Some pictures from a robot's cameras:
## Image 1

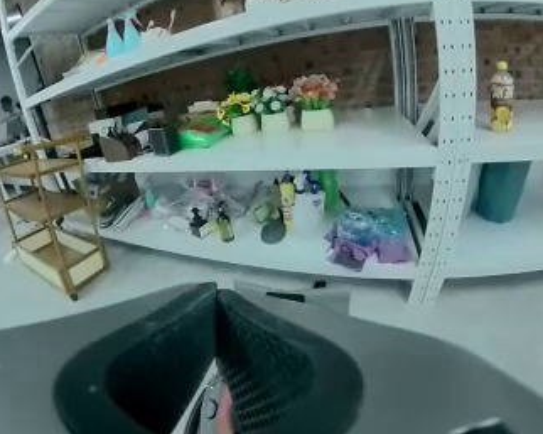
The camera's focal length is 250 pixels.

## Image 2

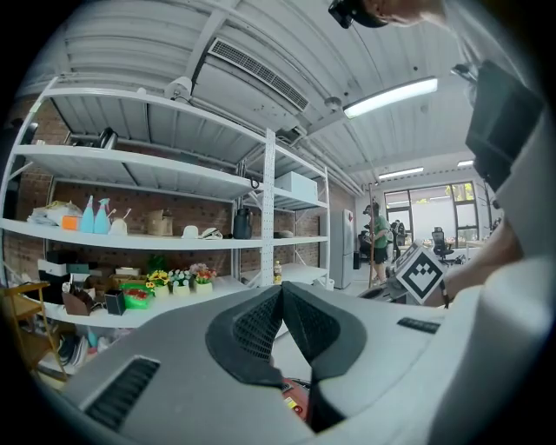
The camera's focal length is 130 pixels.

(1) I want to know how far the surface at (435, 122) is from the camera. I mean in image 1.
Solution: I'd say 78.8 centimetres.
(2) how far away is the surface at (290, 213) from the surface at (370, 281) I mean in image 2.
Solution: I get 157.6 centimetres.
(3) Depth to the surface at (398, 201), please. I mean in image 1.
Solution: 135.1 centimetres or so.
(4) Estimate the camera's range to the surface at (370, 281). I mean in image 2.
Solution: Estimated at 149.9 centimetres.
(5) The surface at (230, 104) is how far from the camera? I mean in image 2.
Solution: That's 118.6 centimetres.
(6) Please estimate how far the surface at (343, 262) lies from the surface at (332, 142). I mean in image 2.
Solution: Around 242.0 centimetres, point to point.
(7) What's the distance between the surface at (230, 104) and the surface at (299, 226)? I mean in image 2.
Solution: It comes to 206.9 centimetres.
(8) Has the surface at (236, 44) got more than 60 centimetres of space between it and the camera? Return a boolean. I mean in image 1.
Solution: true
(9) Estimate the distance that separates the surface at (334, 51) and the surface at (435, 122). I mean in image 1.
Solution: Looks like 64.1 centimetres.
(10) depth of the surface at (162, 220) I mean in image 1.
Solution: It's roughly 133.8 centimetres from the lens.
